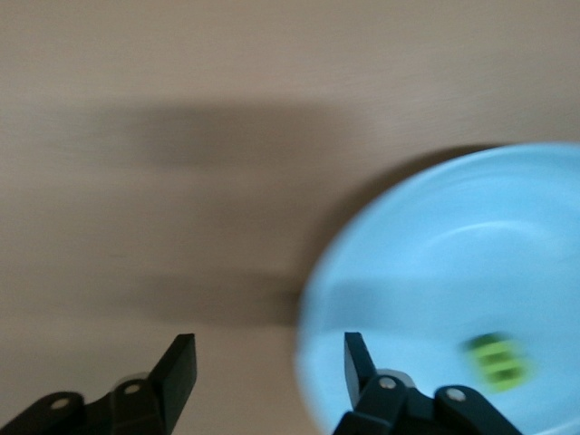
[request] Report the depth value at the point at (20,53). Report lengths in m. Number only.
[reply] 0.18
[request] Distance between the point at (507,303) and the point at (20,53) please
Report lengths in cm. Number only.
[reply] 28
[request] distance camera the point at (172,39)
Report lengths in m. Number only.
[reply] 0.17
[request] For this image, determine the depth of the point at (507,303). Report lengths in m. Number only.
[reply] 0.18
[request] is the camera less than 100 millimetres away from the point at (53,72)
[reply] No.
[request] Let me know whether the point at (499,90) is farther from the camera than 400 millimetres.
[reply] No.
